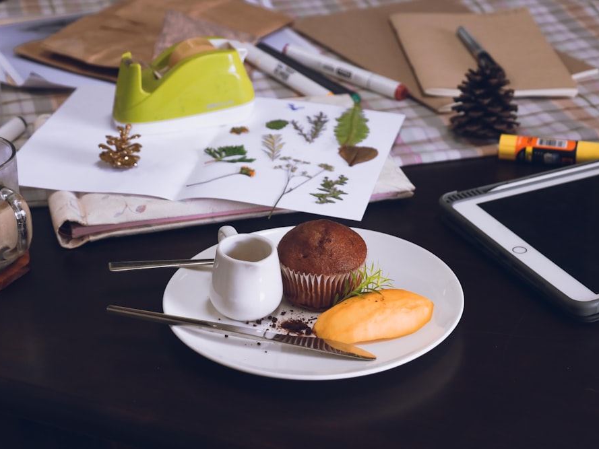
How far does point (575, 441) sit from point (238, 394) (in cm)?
26

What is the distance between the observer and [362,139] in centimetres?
96

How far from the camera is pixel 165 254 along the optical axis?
75 cm

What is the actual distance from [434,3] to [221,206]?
891 mm

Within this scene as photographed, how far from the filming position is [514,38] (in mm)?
1273

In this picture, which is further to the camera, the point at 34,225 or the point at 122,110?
the point at 122,110

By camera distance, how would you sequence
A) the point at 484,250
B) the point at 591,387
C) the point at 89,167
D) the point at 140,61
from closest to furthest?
the point at 591,387, the point at 484,250, the point at 89,167, the point at 140,61

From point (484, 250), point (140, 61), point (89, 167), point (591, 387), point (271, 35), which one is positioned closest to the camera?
point (591, 387)

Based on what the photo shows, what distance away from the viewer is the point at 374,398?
0.55 meters

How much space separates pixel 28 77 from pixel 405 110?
636 millimetres

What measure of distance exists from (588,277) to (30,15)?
127cm

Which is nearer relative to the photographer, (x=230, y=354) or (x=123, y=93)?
(x=230, y=354)

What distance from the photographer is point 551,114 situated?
1071 mm

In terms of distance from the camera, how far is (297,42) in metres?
1.34

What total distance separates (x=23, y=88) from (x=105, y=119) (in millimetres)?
238

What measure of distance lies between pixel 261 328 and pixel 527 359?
0.24 meters

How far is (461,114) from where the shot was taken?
1049 millimetres

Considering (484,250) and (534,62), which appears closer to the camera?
(484,250)

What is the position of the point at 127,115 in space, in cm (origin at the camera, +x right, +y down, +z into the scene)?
(-25, -16, 98)

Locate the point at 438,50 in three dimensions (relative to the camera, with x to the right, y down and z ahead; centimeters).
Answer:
(25, -32, 123)

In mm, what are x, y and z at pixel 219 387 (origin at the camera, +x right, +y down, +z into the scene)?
(-66, 135, 566)

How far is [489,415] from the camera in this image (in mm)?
537

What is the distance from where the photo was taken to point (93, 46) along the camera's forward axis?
1232 mm
